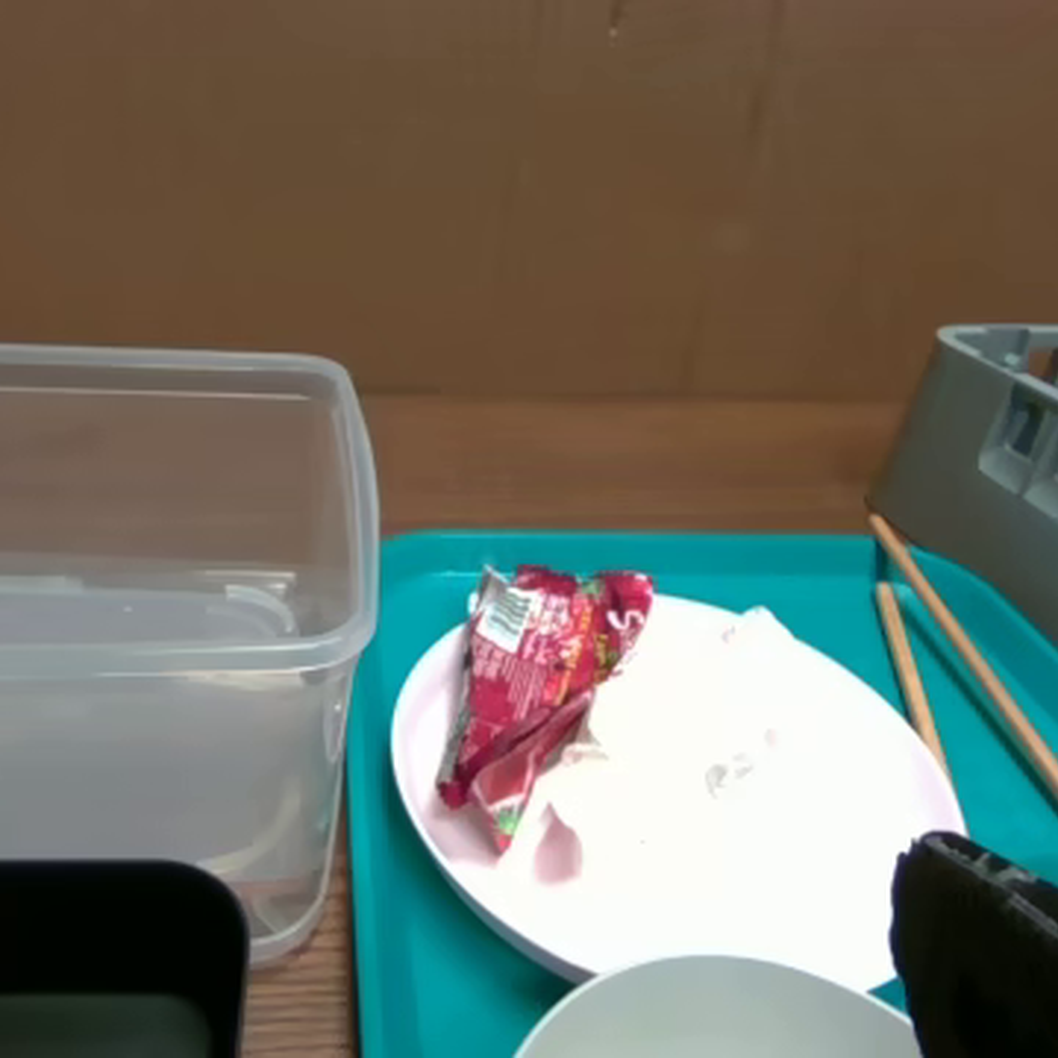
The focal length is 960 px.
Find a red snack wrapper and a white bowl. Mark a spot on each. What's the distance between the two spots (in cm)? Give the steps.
Red snack wrapper: pixel (553, 627), depth ~ 35.5 cm
White bowl: pixel (697, 1003), depth ~ 21.5 cm
Gap across the image ~ 7.4 cm
Depth gap = 35.5 - 21.5 = 14.0 cm
Total distance = sqrt(gap across the image**2 + depth gap**2) = sqrt(7.4**2 + 14.0**2) = 15.8 cm
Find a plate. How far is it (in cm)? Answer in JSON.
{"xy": [856, 792], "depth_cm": 33.0}
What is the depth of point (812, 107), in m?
0.565
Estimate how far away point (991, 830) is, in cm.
33.0
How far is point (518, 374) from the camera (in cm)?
62.5
